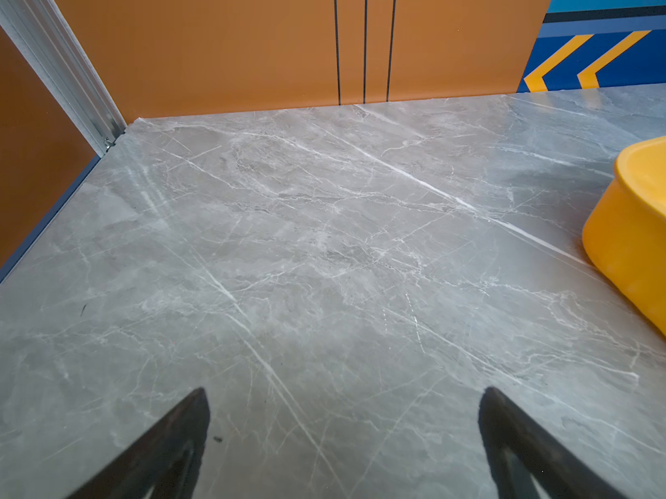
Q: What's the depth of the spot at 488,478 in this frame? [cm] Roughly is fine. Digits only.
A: 13
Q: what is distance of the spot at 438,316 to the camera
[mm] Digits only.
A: 186
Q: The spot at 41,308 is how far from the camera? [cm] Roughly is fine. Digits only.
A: 21
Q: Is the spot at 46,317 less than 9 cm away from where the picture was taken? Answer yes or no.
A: No.
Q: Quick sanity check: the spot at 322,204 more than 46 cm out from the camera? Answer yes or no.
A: No.
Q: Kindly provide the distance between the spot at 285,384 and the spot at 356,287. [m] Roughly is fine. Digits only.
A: 0.08
